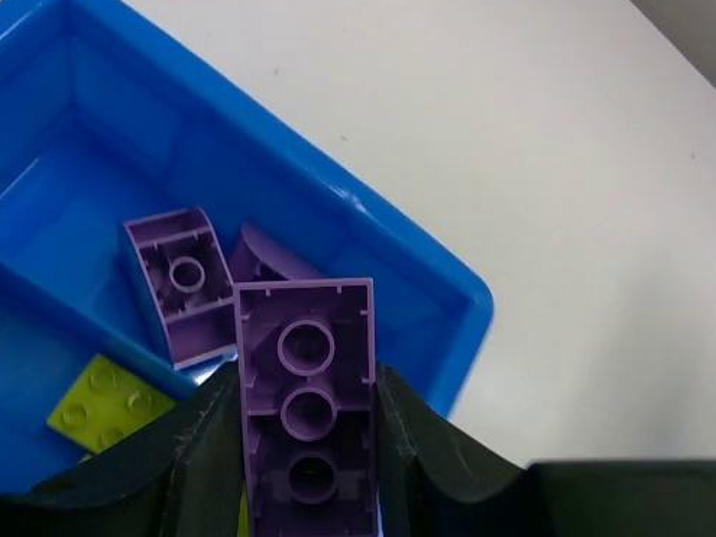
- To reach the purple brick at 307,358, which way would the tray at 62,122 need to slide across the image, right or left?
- right
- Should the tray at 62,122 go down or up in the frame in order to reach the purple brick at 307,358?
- down
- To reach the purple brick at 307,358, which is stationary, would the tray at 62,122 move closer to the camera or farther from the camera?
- closer
